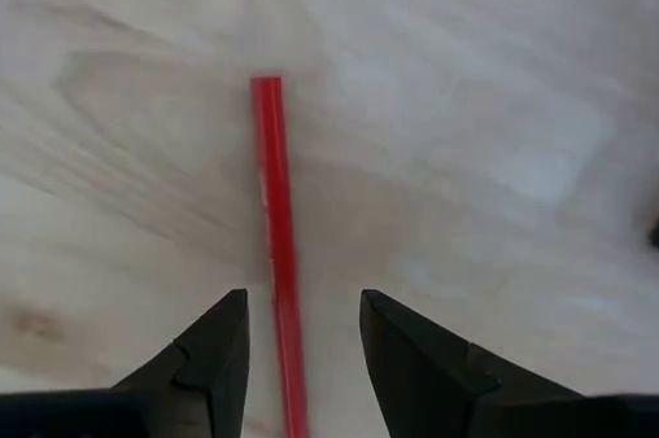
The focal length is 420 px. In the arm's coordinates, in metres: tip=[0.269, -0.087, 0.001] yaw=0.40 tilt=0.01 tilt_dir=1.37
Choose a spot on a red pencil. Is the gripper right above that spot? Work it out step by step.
Red pencil: at (275, 240)
Where the gripper would land: (303, 283)
Offset right in the picture ≈ -0.008 m
Offset up in the picture ≈ 0.014 m
Picture right, in the arm's axes = (cos(yaw), sin(yaw)) = (cos(0.40), sin(0.40)) = (0.921, 0.389)
Picture up, in the arm's axes = (-sin(yaw), cos(yaw)) = (-0.389, 0.921)
Move = offset right × picture right + offset up × picture up = -0.008 × (0.921, 0.389) + 0.014 × (-0.389, 0.921) = (-0.013, 0.010) m
New position = tip + move = (0.269, -0.087) + (-0.013, 0.010) = (0.256, -0.077) m
Length of the move = √((-0.013)² + 0.010²) = 0.016 m
Lined up (within 0.02 m)? 0.016 < 0.02, so yes
